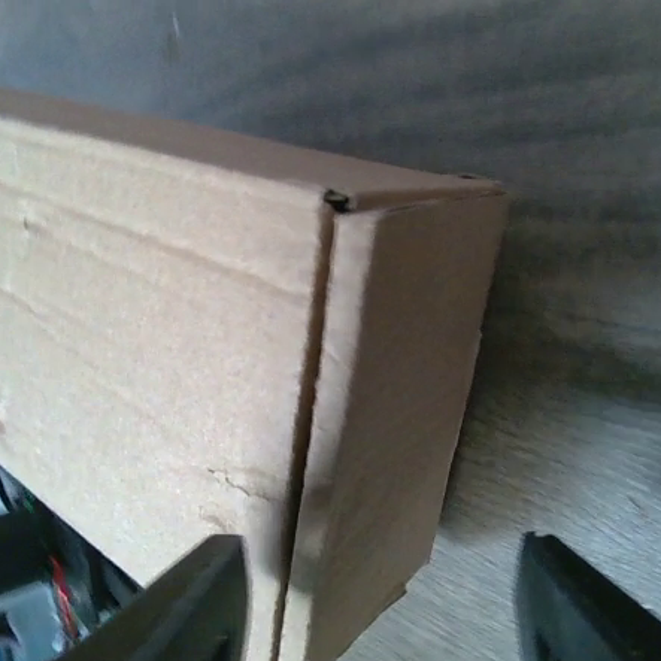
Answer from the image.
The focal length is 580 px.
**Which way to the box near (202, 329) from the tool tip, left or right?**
left

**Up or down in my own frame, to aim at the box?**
up

